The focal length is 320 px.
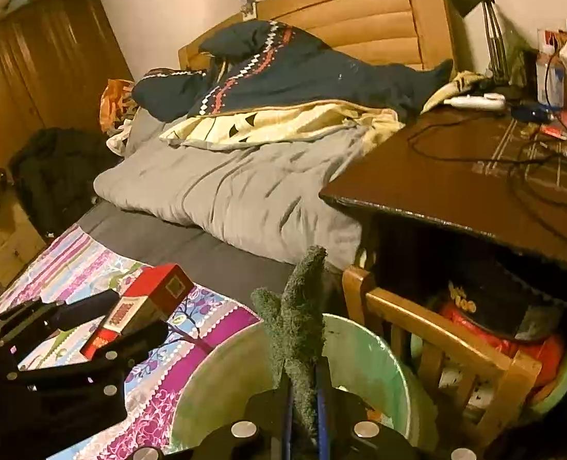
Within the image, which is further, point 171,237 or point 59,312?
point 171,237

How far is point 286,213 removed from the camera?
19.59 inches

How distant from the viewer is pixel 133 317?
18.0cm

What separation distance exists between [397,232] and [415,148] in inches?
5.85

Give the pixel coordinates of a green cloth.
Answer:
[298, 332]

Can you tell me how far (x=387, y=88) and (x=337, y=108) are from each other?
14.0cm

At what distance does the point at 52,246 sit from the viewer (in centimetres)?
121.8

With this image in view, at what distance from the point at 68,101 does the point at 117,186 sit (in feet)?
4.754

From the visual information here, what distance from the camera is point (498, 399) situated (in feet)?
0.751

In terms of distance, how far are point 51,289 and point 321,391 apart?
3.550 feet

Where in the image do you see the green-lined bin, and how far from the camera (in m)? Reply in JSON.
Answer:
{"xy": [371, 353], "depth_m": 0.292}

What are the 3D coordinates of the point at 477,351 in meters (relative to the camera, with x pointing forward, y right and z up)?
(0.246, 0.185, -0.109)

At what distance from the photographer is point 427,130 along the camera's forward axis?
54.8cm

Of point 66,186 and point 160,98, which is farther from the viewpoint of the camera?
point 66,186

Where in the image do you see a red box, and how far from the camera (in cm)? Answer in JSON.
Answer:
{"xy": [140, 307], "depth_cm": 18.4}

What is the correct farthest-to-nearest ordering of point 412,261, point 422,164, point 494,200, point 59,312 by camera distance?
1. point 412,261
2. point 422,164
3. point 494,200
4. point 59,312

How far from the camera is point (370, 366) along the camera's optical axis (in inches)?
11.87

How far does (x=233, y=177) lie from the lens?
0.632 m

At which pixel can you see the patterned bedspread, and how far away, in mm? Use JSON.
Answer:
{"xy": [161, 393], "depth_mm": 365}

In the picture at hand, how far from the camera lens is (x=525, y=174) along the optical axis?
13.80 inches

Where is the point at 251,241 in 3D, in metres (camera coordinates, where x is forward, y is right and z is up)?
(0.552, -0.056, -0.020)
